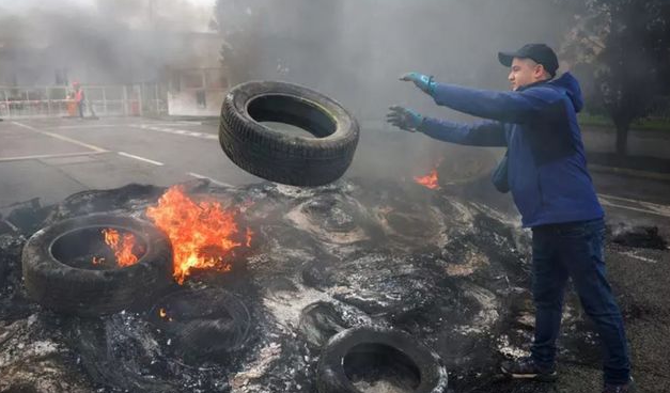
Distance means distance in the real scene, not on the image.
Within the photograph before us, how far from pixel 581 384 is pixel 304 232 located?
112 inches

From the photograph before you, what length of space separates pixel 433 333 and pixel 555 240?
3.97ft

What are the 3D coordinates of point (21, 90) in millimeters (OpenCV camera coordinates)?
(-13449, -4567, 19647)

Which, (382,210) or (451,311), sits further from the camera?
(382,210)

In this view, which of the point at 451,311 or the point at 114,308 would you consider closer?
the point at 114,308

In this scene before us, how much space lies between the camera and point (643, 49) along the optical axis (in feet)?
33.9

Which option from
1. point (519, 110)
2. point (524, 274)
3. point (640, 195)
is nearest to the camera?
point (519, 110)

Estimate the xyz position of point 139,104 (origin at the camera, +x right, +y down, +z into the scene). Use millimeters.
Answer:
(-10496, -4962, 24528)

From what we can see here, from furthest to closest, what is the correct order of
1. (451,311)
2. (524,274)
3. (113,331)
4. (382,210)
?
(382,210) → (524,274) → (451,311) → (113,331)

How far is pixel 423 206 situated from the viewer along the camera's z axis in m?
5.82

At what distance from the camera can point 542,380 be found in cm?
308

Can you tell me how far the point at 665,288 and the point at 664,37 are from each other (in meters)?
7.97

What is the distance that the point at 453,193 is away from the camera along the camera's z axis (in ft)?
21.3

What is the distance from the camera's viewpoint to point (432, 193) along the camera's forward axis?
19.8 feet

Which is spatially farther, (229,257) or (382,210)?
(382,210)

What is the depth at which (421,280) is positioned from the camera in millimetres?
4008

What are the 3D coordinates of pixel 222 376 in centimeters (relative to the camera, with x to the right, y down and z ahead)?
(-71, 114, 288)

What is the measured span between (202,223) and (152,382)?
1.98 metres

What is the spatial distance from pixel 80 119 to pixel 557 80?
2198 centimetres

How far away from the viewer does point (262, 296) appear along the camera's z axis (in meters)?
3.71

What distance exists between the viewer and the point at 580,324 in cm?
379

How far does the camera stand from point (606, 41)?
10.6m

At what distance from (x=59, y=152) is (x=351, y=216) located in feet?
30.8
